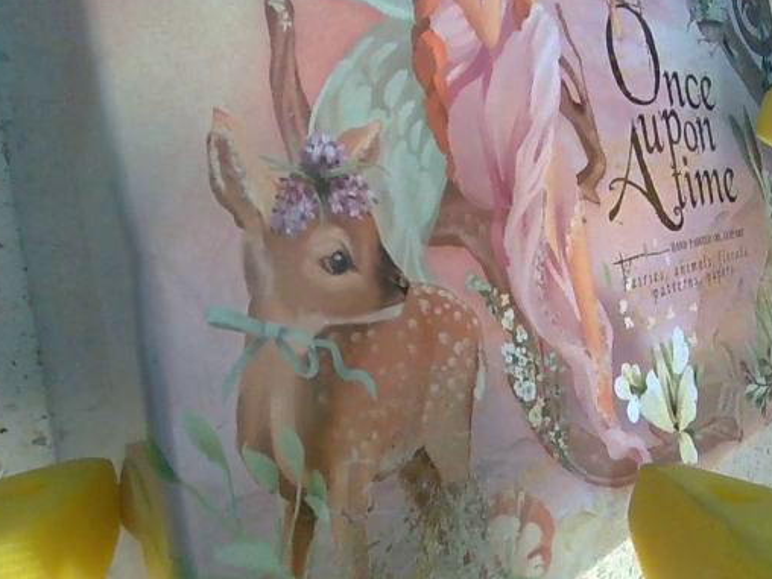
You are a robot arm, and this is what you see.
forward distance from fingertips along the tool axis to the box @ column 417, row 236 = 21mm.
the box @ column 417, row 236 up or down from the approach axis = Up.
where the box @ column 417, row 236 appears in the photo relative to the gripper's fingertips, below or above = Above.
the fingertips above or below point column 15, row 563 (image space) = Above.
